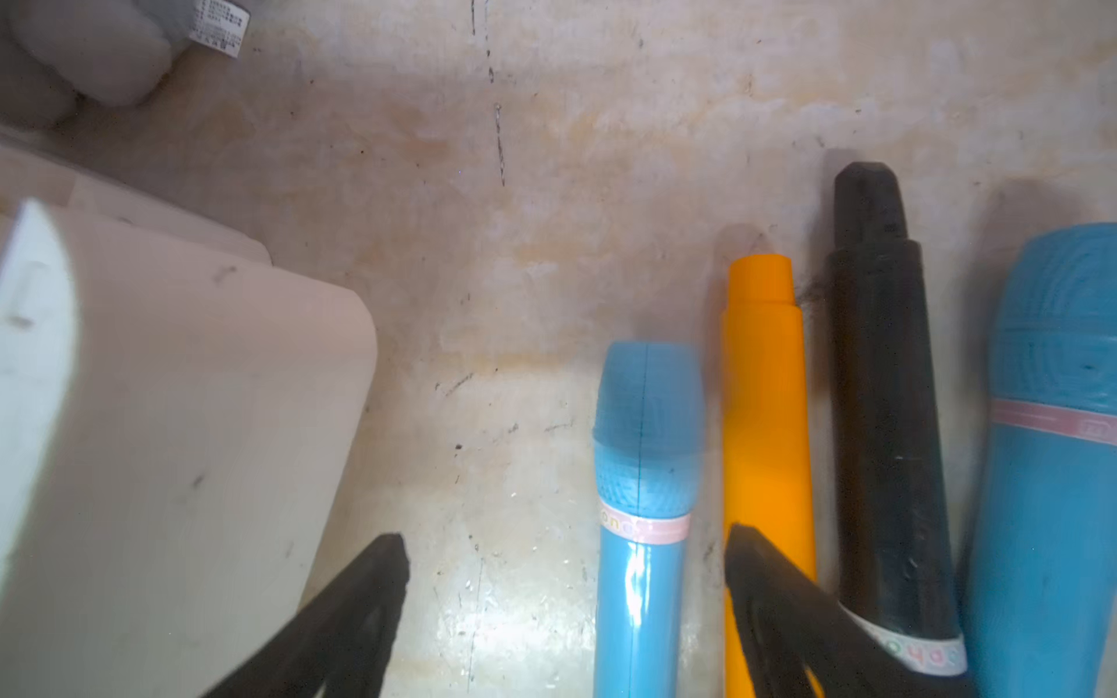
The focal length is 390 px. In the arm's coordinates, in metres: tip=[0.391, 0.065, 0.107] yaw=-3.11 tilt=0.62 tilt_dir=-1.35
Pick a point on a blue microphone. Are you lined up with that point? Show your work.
Blue microphone: at (643, 483)
Spot straight below the gripper: (589, 489)
Offset right in the image ≈ 0.023 m
Offset up in the image ≈ 0.009 m
Image right, in the arm's axes = (cos(yaw), sin(yaw)) = (cos(-3.11), sin(-3.11)) = (-1.000, -0.032)
Image up, in the arm's axes = (-sin(yaw), cos(yaw)) = (0.032, -1.000)
Move = offset right · image right + offset up · image up = 0.023 · (-1.000, -0.032) + 0.009 · (0.032, -1.000) = (-0.023, -0.010) m
Target = tip + move = (0.391, 0.065) + (-0.023, -0.010) = (0.368, 0.055) m
Distance to move = √((-0.023)² + (-0.010)²) = 0.025 m
Lined up (within 0.02 m)? 0.025 ≥ 0.02, so no
